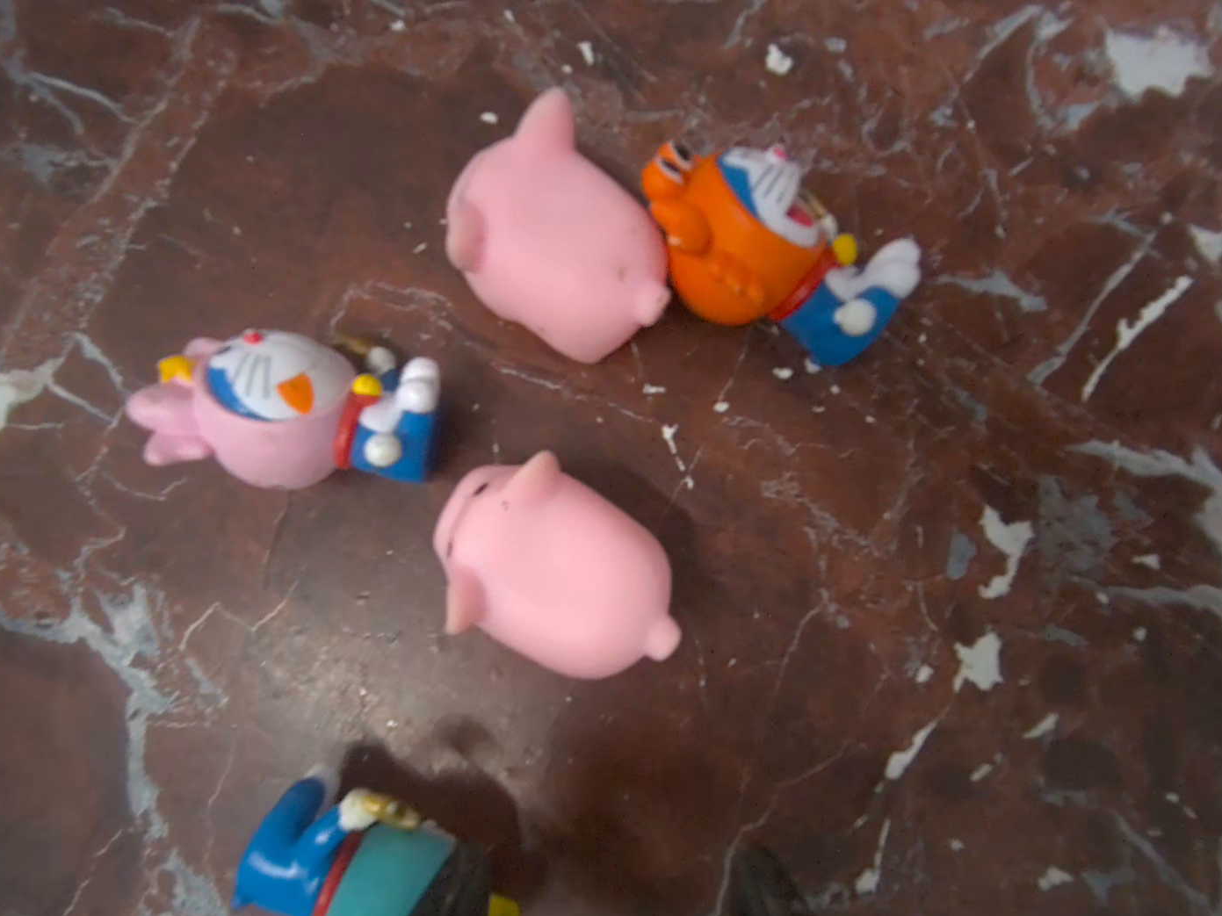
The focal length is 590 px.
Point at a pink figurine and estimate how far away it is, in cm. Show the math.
Position in the image: (556, 568)
Endpoints: (534, 456), (570, 676)
Apparent span = sqrt((570 - 534)^2 + (676 - 456)^2) = 223 px
Physical span: about 3.7 cm
Depth = focal length * physical span / apparent span = 590 * 3.7 / 223 = 9.8 cm
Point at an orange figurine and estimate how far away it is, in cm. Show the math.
Position in the image: (761, 257)
Endpoints: (648, 166), (880, 330)
Apparent span = sqrt((880 - 648)^2 + (330 - 166)^2) = 284 px
Physical span: about 4.8 cm
Depth = focal length * physical span / apparent span = 590 * 4.8 / 284 = 10.0 cm
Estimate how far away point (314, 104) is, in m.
0.14
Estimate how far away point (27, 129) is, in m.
0.14
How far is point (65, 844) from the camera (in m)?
0.13
